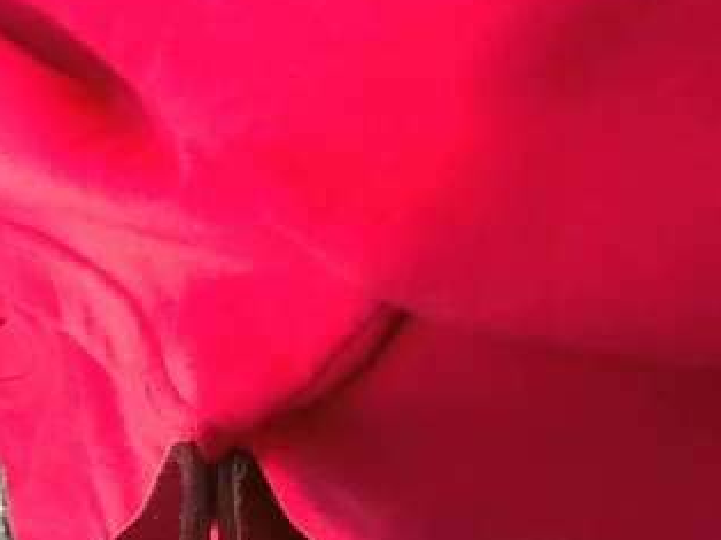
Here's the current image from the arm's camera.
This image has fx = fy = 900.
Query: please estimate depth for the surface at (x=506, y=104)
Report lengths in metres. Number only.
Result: 0.084
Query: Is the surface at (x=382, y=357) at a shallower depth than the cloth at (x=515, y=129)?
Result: no
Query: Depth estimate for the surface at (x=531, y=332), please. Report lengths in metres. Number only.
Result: 0.093
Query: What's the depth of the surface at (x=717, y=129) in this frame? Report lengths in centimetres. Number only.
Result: 7.6
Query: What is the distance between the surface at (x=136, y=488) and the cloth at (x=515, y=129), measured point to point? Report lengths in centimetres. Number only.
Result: 15.9
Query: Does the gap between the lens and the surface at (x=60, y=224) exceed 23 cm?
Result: no
